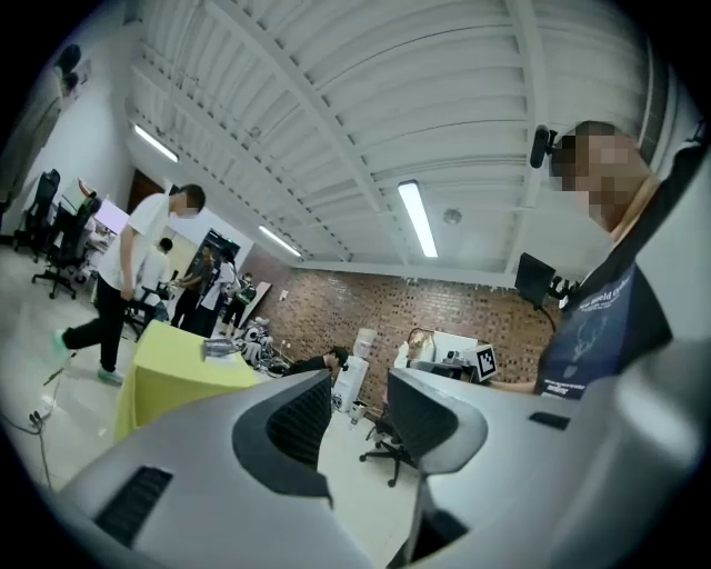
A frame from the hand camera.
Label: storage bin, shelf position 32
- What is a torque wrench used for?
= It is used to tighten a bolt or nut to a specific torque.
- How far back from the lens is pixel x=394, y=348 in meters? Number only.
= 2.58
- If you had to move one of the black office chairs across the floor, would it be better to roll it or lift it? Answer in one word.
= Roll
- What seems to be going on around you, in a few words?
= People working in a robotics lab or workshop
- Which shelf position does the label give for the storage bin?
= The label gives shelf position 32 for the storage bin.
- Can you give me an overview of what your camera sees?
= The view shows a bright indoor workspace with a white beamed ceiling, strip lights and a brick-patterned wall at the back. Several people are standing, walking or working around the room, and there is a table with a yellow cover on the left. Parts of a grey and black gripper fill the bottom of the view.
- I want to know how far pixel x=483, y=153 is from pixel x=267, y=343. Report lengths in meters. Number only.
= 5.02
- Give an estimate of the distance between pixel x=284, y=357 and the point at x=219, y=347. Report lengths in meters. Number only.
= 3.34
